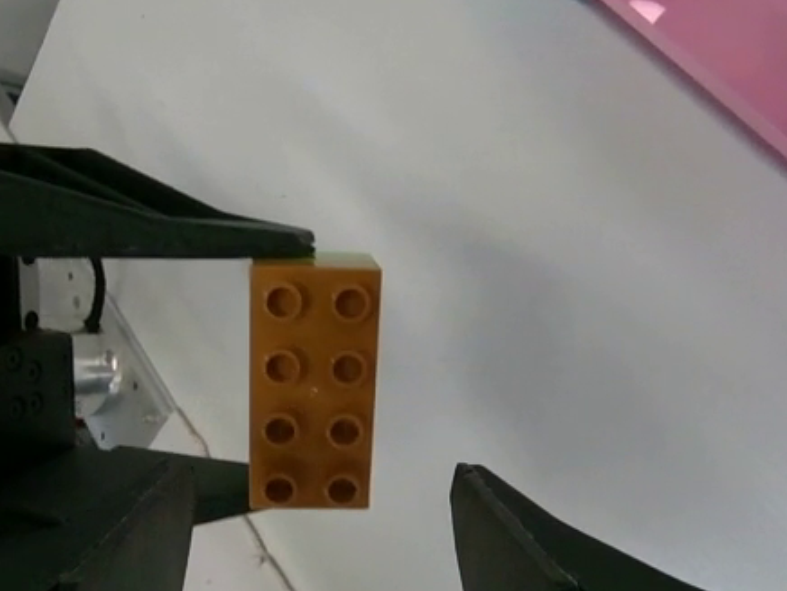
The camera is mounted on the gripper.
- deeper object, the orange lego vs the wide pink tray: The wide pink tray.
